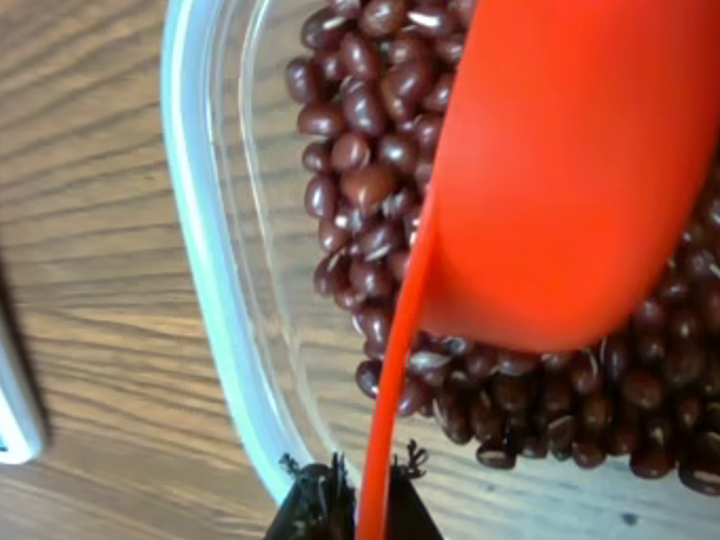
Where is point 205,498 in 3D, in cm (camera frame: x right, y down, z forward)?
(-5.4, 8.1, 24.5)

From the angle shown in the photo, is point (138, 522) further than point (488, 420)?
Yes

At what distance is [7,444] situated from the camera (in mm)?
273

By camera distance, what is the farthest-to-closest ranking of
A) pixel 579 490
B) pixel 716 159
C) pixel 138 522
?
pixel 138 522, pixel 579 490, pixel 716 159

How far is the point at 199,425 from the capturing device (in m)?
0.23

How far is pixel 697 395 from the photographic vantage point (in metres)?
0.11

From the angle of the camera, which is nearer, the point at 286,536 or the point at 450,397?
the point at 286,536

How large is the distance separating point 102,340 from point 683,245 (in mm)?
202

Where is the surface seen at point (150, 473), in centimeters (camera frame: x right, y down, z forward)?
(-7.7, 7.5, 25.7)

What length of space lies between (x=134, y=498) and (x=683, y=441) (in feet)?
0.72

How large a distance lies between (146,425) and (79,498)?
0.224 feet

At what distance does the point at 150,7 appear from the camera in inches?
7.51

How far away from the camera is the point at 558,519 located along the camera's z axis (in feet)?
0.57

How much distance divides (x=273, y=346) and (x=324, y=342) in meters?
0.02

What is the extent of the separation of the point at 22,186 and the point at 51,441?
0.11 metres

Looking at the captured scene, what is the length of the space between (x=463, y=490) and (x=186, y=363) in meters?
0.10

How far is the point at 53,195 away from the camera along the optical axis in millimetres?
238

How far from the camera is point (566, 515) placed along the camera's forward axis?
6.78 inches

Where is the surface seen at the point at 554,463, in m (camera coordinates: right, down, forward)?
(0.048, 0.048, 0.169)

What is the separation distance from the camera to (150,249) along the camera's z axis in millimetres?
221

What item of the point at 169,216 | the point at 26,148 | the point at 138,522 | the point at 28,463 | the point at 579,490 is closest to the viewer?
the point at 579,490

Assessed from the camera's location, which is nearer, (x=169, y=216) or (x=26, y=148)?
(x=169, y=216)

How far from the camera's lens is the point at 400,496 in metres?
0.08
